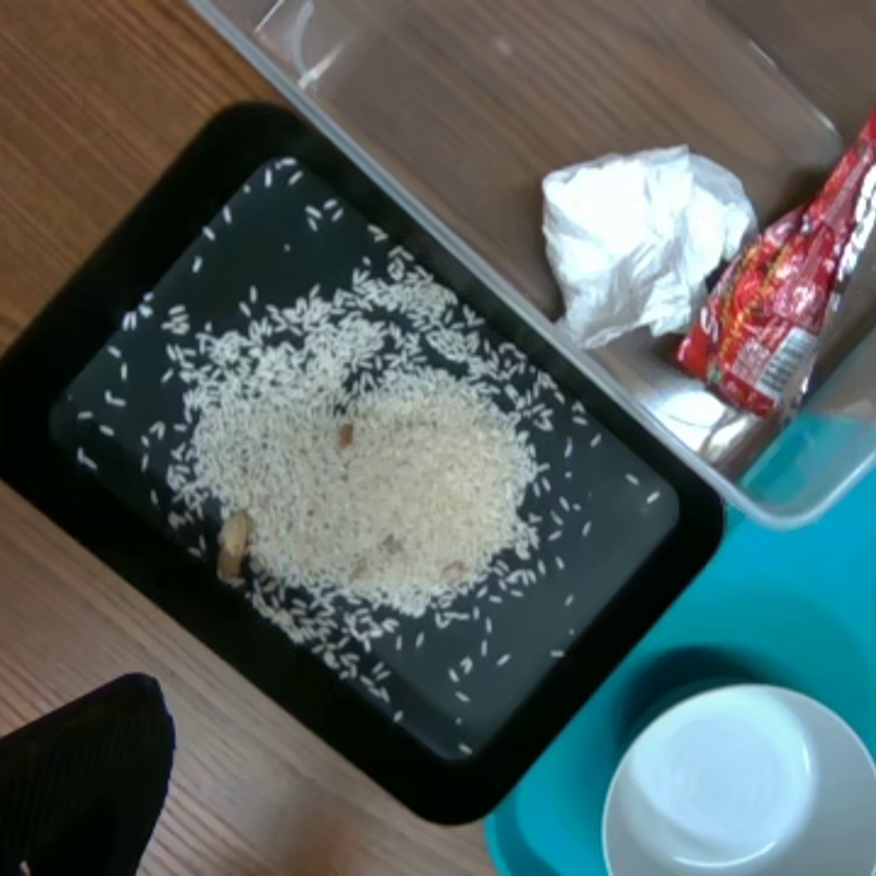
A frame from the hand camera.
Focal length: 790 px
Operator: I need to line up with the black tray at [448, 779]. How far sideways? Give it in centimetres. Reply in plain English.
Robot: With respect to the gripper tips, the lateral displacement of the black tray at [448, 779] is 4.7 cm to the left.
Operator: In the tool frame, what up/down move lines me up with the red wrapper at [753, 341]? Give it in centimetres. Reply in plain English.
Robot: The up/down move of the end effector in its own frame that lines it up with the red wrapper at [753, 341] is 4.1 cm down.
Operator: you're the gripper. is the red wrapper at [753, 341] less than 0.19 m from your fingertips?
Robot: no
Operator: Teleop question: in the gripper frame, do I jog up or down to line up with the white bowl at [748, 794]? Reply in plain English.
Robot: To aim directly at the white bowl at [748, 794], the end effector must shift, in its own frame, down.
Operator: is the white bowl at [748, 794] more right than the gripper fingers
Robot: yes
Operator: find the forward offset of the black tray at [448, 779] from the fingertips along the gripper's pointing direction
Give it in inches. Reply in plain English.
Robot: Looking down the gripper's axis, the fingertips are behind the black tray at [448, 779] by 7.2 in.
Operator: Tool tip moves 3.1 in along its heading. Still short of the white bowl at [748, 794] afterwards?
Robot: yes
